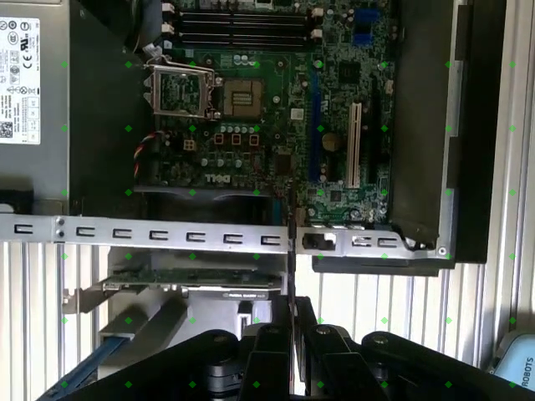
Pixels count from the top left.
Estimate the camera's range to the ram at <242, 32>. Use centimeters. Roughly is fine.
~34 centimetres

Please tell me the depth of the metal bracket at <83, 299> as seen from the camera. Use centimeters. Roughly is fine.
~25 centimetres

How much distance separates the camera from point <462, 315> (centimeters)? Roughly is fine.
~37 centimetres

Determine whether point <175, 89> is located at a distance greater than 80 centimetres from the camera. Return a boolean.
false

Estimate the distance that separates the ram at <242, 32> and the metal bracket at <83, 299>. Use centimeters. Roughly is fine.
~29 centimetres

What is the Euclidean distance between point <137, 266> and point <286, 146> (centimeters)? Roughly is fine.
~20 centimetres

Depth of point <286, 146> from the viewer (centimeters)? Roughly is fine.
~35 centimetres

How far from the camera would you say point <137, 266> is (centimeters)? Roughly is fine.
~34 centimetres

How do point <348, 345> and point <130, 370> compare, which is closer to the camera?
point <130, 370>

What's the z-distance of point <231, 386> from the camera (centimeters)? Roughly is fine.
~10 centimetres

